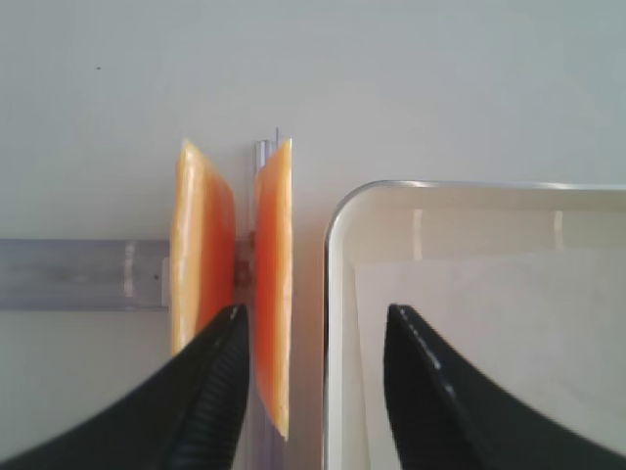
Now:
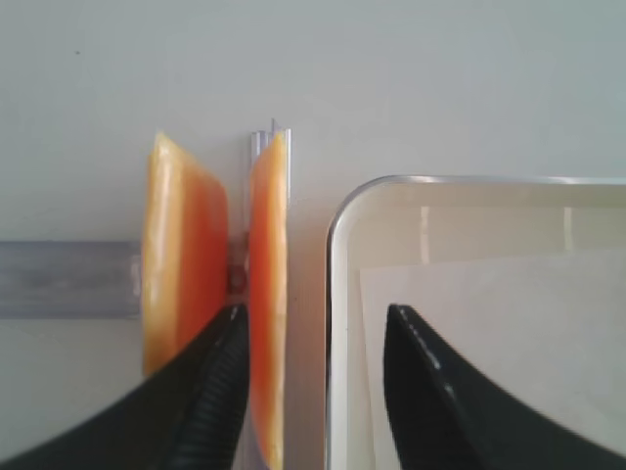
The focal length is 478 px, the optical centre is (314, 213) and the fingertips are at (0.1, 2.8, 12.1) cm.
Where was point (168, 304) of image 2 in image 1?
[192, 293]
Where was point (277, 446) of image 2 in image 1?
[284, 408]
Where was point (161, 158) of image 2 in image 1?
[187, 160]
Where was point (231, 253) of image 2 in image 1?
[237, 250]
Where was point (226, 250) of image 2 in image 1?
[234, 247]
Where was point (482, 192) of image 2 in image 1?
[471, 195]
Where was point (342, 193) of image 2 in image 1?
[338, 196]
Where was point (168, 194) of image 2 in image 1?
[192, 192]
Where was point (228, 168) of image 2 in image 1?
[234, 174]
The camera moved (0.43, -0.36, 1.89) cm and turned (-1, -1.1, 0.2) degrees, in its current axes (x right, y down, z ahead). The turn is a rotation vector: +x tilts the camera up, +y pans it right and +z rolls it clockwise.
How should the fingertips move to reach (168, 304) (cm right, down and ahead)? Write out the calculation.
Same point in image 1: (192, 293)
Lens distortion: small
Without the rotation = (192, 293) rotated by (1, 1.1, -0.2) degrees = (202, 284)
Parallax in x = 202 − 168 = 34 px
Pixels from centre = 202 − 314 = -112 px
Depth = (focal length × move right − pixels from centre × move ahead) / parallax = (478 × 0.43 − (-112) × 1.89) / 34 = (205.54 − (-211.68)) / 34 = 417.22 / 34 = 12.3 cm
Right of the camera = (x − centre x) × depth / focal length = (168 − 314) × 12.3 / 478 = -3.8 cm
Down from the camera = (y − centre y) × depth / focal length = (304 − 213) × 12.3 / 478 = 2.3 cm
Offset = (right, down, depth) − fingertips = (-3.8, 2.3, 12.3) − (0.1, 2.8, 12.1) = (-3.9, -0.5, 0.2) cm
Between the fingers? maybe
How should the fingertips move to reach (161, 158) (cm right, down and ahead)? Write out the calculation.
Same point in image 1: (187, 160)
Lens distortion: small
Without the rotation = (187, 160) rotated by (1, 1.1, -0.2) degrees = (196, 152)
Parallax in x = 196 − 161 = 35 px
Pixels from centre = 196 − 314 = -118 px
Depth = (focal length × move right − pixels from centre × move ahead) / parallax = (478 × 0.43 − (-118) × 1.89) / 35 = (205.54 − (-223.02)) / 35 = 428.56 / 35 = 12.2 cm
Right of the camera = (x − centre x) × depth / focal length = (161 − 314) × 12.2 / 478 = -3.9 cm
Down from the camera = (y − centre y) × depth / focal length = (158 − 213) × 12.2 / 478 = -1.4 cm
Offset = (right, down, depth) − fingertips = (-3.9, -1.4, 12.2) − (0.1, 2.8, 12.1) = (-4.0, -4.2, 0.1) cm
Between the fingers? no
